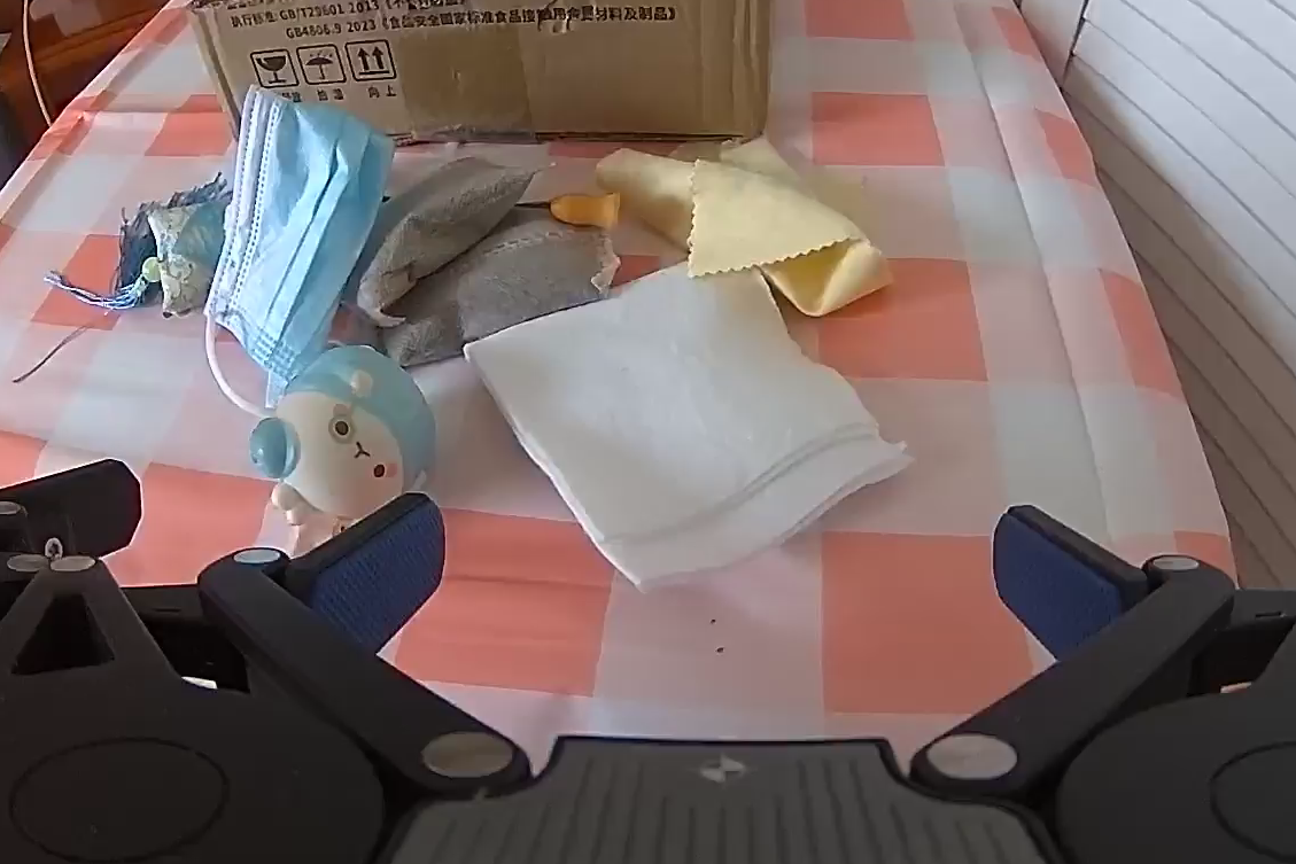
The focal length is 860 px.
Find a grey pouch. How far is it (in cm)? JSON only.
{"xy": [536, 265], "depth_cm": 27.5}
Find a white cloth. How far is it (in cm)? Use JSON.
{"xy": [670, 405], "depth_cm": 24.1}
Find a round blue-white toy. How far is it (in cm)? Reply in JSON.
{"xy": [346, 436], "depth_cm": 20.6}
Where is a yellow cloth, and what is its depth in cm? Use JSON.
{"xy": [747, 209], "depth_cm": 28.1}
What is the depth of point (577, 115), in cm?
34.4
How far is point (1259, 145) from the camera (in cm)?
34.6
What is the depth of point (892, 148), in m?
0.354
